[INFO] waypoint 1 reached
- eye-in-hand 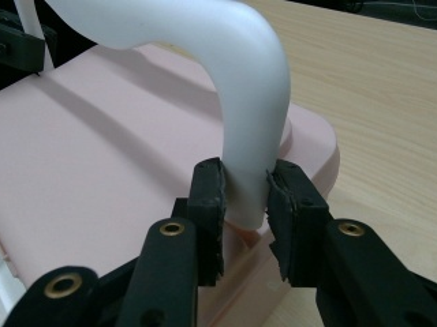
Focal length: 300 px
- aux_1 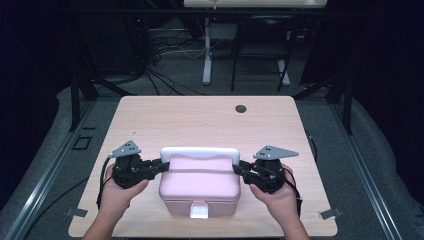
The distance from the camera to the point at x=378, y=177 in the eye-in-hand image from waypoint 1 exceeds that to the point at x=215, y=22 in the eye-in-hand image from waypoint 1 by 22.1 cm.
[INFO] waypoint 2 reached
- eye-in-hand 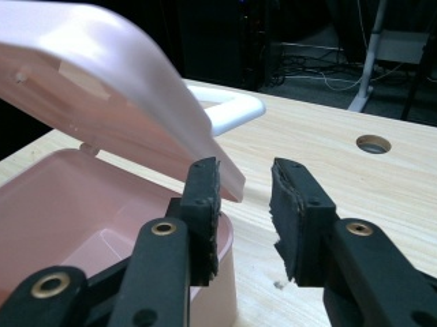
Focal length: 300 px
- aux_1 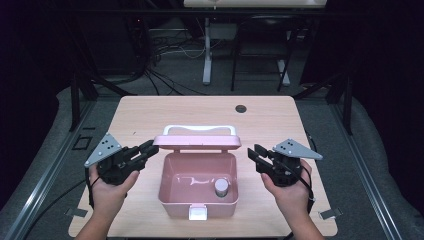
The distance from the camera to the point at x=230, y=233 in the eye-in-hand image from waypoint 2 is 20.2 cm.
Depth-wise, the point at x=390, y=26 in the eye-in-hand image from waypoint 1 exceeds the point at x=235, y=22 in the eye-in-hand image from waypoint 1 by 38.3 cm.
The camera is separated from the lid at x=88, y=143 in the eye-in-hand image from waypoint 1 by 18.2 cm.
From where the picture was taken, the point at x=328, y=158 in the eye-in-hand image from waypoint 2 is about 44.0 cm away.
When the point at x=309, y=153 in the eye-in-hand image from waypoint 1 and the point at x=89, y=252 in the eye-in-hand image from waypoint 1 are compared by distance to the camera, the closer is the point at x=89, y=252 in the eye-in-hand image from waypoint 1.
